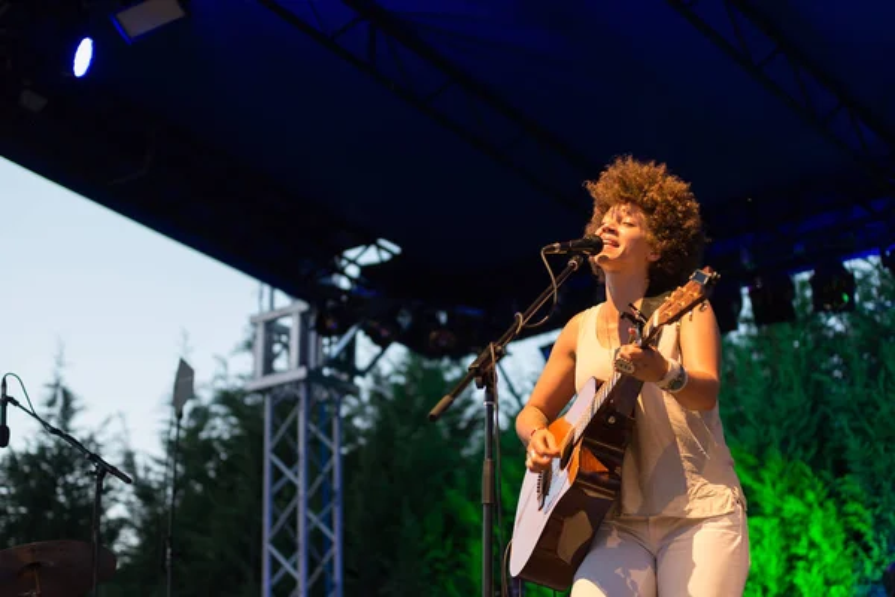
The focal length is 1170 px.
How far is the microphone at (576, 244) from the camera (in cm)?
277.0
